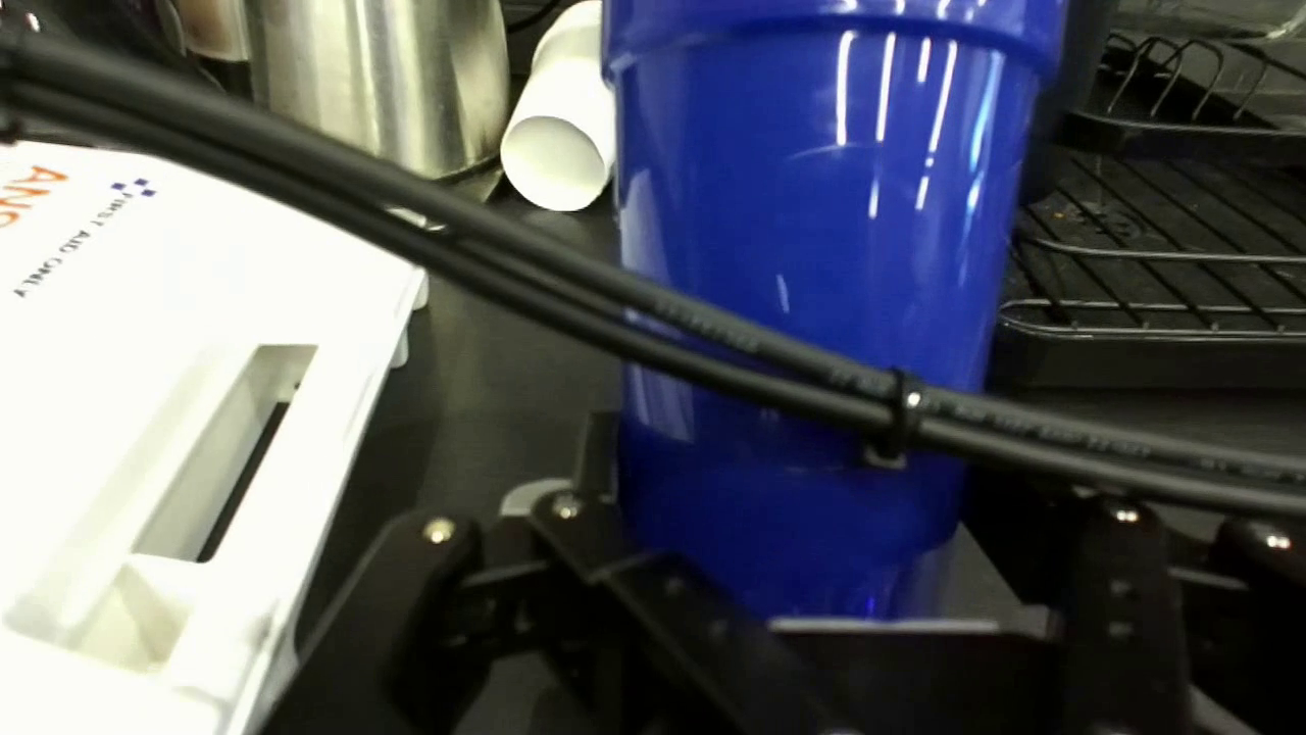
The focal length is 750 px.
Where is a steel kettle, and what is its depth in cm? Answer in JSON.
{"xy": [388, 82], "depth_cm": 33.5}
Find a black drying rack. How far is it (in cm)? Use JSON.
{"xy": [1152, 358], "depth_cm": 26.9}
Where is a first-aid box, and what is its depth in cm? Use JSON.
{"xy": [236, 254], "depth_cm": 22.6}
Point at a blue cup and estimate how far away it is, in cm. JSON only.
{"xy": [795, 236], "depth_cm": 10.9}
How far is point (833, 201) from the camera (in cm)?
10.7
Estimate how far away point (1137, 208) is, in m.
0.41
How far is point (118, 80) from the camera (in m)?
0.08
